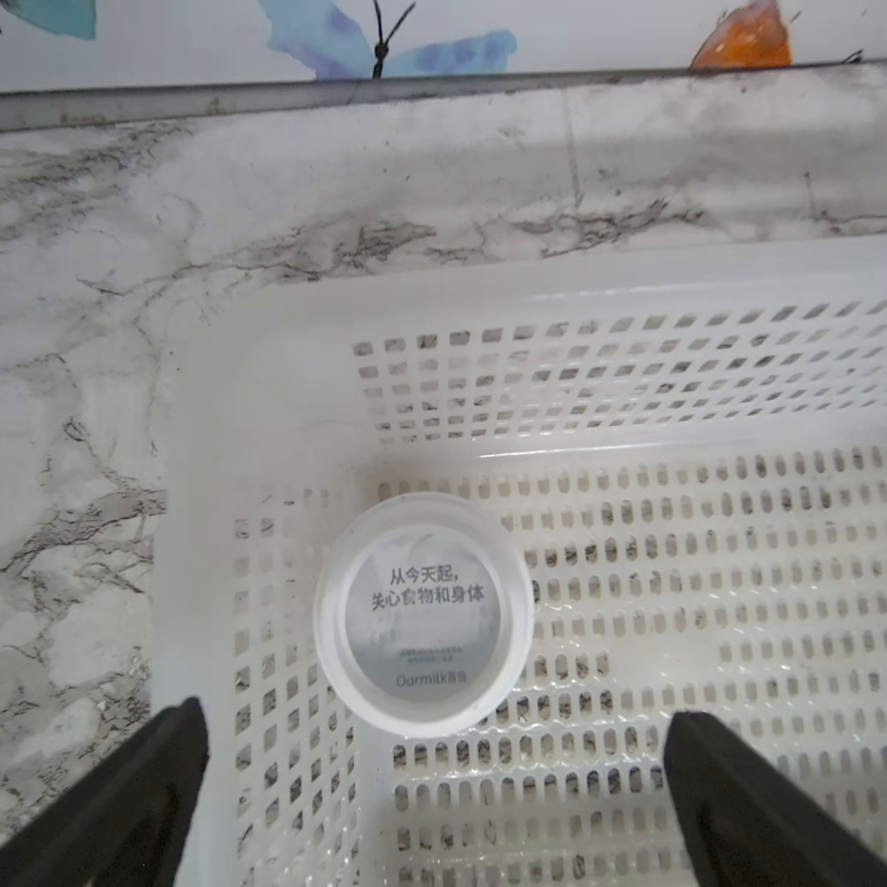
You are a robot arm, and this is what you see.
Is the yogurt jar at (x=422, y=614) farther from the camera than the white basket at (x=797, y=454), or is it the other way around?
white basket
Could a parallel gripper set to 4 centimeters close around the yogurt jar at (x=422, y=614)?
no
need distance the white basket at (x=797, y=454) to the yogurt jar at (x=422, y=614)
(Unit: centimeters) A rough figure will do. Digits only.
20
